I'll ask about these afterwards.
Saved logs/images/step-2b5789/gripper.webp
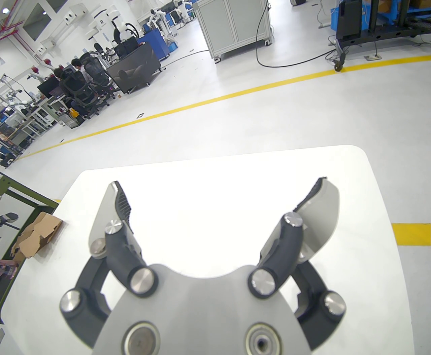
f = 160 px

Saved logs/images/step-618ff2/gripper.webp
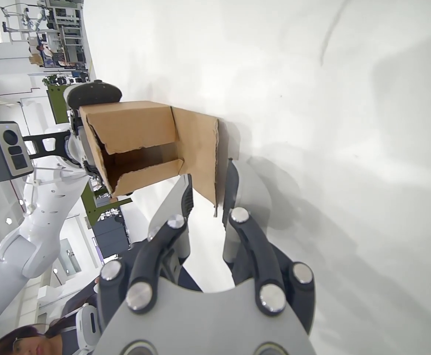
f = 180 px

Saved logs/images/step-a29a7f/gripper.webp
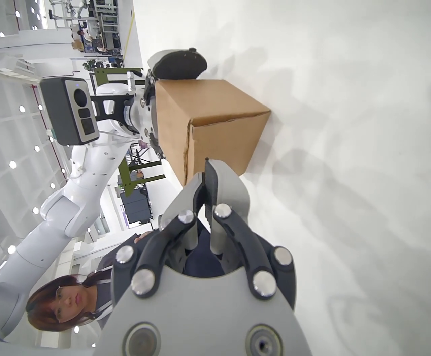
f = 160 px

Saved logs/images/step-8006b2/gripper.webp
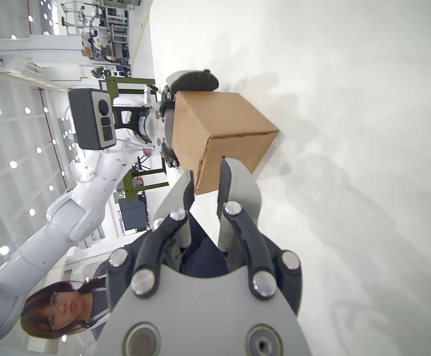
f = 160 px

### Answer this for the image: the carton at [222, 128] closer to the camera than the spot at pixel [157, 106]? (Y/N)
Y

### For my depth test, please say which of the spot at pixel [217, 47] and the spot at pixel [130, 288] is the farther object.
the spot at pixel [217, 47]

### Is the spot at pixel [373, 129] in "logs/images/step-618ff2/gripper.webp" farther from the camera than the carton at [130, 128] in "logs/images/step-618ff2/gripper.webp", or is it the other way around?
the carton at [130, 128] in "logs/images/step-618ff2/gripper.webp"

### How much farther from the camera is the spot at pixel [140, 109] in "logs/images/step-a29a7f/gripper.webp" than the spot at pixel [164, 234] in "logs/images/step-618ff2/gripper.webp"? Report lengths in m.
0.14 metres

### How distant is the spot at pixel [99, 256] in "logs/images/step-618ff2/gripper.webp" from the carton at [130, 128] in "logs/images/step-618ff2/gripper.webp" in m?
6.29 metres

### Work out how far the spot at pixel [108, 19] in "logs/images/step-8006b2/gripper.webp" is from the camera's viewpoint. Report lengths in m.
3.85 metres

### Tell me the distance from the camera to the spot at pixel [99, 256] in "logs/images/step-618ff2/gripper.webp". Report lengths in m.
4.95 metres

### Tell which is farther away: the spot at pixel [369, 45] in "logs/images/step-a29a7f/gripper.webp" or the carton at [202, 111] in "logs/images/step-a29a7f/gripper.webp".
the carton at [202, 111] in "logs/images/step-a29a7f/gripper.webp"

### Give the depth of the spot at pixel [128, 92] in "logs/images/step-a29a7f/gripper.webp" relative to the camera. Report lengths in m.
0.25 metres

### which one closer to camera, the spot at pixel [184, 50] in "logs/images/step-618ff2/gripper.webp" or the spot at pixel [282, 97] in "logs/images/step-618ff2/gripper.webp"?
the spot at pixel [282, 97] in "logs/images/step-618ff2/gripper.webp"

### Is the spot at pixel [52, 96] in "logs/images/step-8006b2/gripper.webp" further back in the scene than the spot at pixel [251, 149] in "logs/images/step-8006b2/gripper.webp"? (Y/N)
Y

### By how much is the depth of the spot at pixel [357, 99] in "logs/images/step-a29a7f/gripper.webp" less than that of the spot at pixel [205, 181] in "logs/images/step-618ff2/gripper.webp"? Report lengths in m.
0.07 metres

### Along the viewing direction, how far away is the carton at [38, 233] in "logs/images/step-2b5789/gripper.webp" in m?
0.50 metres

